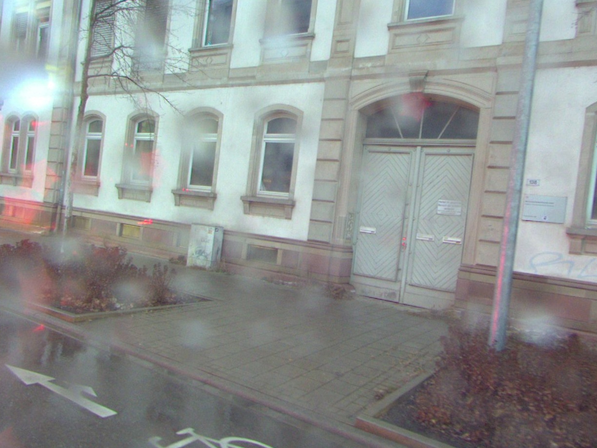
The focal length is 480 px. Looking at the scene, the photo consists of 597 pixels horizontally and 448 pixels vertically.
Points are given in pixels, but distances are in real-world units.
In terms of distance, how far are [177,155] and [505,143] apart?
834 centimetres

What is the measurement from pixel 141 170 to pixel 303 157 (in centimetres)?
615

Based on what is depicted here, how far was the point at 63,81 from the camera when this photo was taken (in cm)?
1575

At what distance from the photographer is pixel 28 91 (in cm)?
1698

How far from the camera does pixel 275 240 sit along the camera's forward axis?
11073 millimetres

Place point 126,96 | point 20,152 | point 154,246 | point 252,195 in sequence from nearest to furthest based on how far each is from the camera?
point 252,195 → point 154,246 → point 126,96 → point 20,152

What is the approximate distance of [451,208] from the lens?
9.38 m

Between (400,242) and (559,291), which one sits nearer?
(559,291)

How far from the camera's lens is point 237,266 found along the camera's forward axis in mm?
11616

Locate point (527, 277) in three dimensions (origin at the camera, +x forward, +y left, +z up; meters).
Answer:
(8.08, -3.90, -0.89)

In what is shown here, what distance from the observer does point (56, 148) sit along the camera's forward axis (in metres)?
15.8

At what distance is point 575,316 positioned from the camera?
766 cm

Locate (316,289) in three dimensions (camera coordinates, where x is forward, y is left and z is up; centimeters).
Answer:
(999, -37, -130)

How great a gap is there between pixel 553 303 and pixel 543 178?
2.03m

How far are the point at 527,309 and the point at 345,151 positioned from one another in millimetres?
4625

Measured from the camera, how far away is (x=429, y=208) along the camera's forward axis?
963 cm

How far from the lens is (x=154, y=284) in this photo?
807 cm

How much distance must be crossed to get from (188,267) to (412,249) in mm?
5466

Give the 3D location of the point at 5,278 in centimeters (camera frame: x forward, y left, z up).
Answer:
(771, 458, -83)

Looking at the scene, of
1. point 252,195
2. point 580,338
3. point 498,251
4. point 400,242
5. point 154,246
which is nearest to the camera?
point 580,338

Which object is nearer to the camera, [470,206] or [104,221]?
[470,206]

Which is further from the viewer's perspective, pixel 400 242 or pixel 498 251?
pixel 400 242

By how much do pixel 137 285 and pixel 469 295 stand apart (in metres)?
5.72
